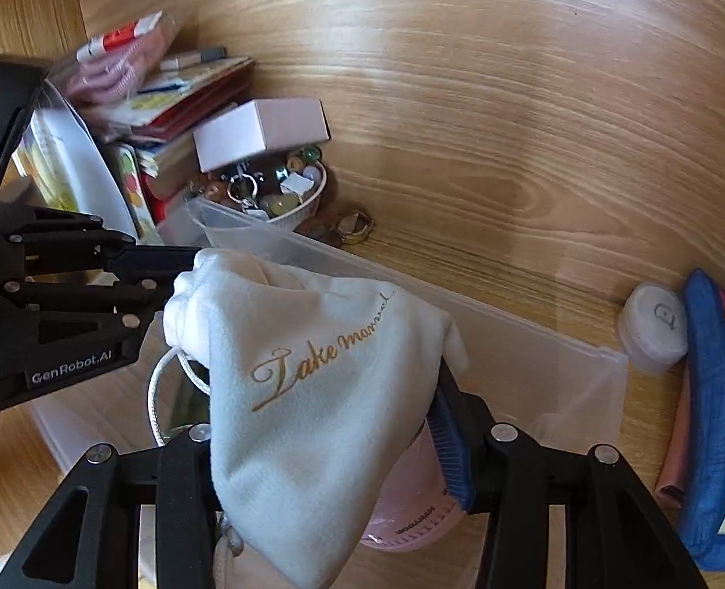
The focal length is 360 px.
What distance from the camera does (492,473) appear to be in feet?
0.237

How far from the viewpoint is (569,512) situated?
6.5 centimetres

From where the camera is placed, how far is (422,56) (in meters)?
0.188

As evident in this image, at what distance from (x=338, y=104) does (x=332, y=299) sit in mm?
191

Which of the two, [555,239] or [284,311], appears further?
[555,239]

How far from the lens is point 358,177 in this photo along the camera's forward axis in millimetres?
276

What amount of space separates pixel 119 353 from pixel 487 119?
23.4 centimetres

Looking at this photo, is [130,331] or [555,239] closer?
[130,331]

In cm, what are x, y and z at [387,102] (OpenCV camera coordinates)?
(1.9, -13.2, 22.2)

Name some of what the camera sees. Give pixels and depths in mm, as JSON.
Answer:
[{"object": "small white jar", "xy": [653, 327], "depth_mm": 186}, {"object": "white drawstring pouch", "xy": [320, 385], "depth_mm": 88}]

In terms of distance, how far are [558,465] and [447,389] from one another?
0.039m

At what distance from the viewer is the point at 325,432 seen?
0.260 ft

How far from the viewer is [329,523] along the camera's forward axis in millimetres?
63

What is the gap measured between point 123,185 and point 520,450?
11.96 inches

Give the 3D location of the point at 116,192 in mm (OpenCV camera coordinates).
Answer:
(-194, -79, 226)

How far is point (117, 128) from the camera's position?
0.187 metres

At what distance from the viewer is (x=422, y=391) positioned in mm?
95

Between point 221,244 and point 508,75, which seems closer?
point 508,75
